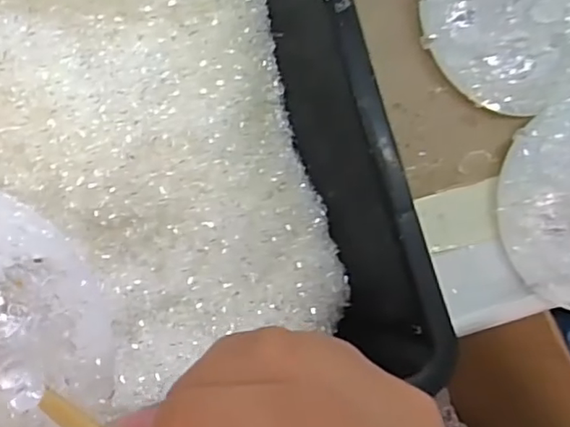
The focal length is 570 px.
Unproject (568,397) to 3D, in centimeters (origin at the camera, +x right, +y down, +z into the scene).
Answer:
(33.4, 22.9, 78.8)

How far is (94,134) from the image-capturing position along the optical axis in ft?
0.822

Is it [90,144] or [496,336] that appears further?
[496,336]

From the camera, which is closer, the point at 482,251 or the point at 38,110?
the point at 38,110

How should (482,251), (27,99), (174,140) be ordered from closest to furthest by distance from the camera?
(27,99)
(174,140)
(482,251)

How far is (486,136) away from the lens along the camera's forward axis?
0.386 m

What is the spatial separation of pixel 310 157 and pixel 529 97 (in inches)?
6.39

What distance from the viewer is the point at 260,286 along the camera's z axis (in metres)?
0.292

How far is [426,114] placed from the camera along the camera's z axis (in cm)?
37.4

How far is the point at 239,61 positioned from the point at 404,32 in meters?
0.126

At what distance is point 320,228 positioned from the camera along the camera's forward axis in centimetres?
29.8

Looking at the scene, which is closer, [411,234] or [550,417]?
[411,234]

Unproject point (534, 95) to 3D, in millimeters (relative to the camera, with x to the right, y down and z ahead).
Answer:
(143, -70, 392)

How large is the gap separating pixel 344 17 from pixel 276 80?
0.058 meters

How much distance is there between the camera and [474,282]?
1.240 ft

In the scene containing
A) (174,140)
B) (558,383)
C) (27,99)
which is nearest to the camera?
(27,99)

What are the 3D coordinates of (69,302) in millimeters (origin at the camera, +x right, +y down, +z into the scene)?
(-74, 30, 183)

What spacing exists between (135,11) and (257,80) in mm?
68

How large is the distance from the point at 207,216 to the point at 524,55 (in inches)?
8.63

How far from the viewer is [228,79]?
28.7 centimetres

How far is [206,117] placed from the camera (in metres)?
0.279

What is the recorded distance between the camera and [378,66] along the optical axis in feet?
1.231

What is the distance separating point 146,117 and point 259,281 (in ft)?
0.324
